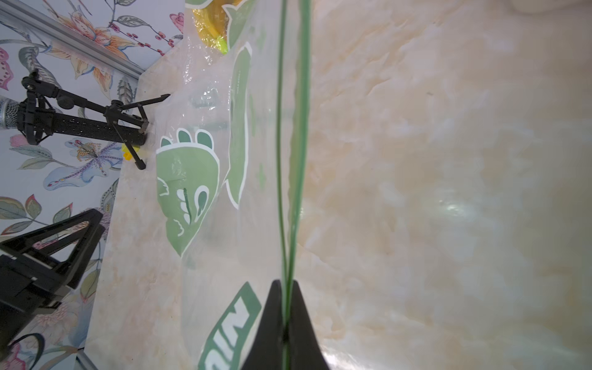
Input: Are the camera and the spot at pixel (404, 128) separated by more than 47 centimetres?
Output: No
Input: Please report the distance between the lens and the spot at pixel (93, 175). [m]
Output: 0.596 metres
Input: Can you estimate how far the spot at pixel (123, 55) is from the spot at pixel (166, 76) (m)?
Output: 0.220 metres
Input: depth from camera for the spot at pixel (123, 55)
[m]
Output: 0.616 metres
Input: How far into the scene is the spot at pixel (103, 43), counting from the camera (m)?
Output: 0.575 metres
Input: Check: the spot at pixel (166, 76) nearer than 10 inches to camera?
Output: No
